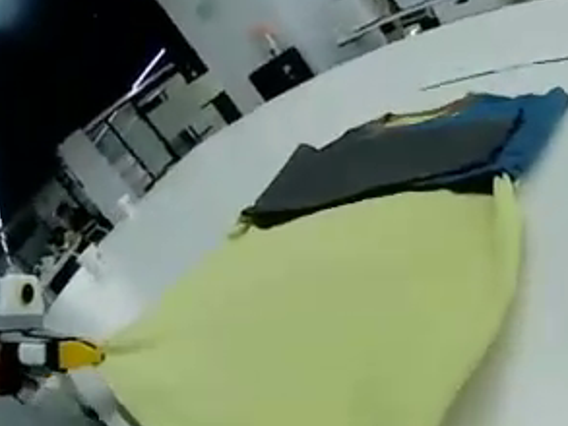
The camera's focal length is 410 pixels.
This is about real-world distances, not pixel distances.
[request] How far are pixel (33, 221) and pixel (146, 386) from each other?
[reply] Approx. 244 in.
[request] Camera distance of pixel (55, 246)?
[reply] Approx. 211 in.
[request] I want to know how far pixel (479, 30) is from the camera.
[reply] Approx. 28 in.
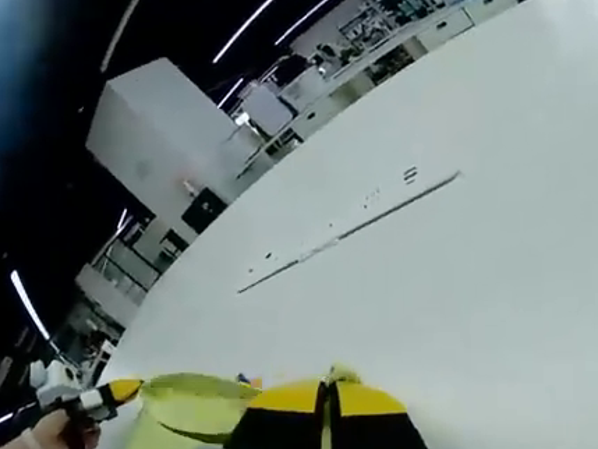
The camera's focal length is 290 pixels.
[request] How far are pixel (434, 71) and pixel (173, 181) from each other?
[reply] Approx. 113 in.
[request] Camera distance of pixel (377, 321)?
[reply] Approx. 6 in.
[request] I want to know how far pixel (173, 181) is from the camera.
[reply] Approx. 112 in.
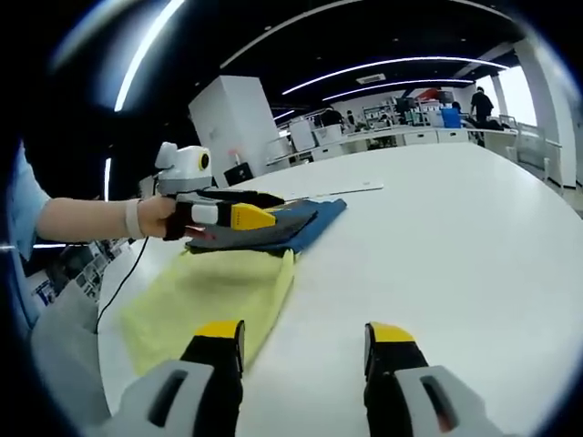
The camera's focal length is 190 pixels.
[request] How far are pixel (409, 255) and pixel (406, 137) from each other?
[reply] Approx. 84 in.
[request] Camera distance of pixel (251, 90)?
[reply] Approx. 106 in.
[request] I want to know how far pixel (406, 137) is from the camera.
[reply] Approx. 66 in.
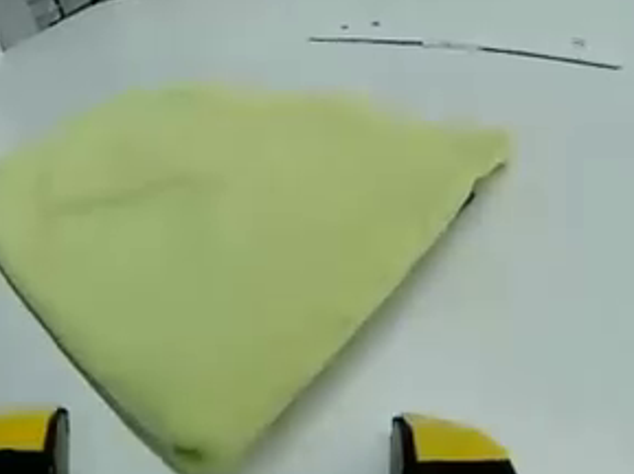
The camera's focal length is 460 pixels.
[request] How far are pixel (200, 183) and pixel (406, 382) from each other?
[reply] Approx. 6 in.
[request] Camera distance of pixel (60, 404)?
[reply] Approx. 6 in.
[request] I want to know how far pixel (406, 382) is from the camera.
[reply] Approx. 6 in.
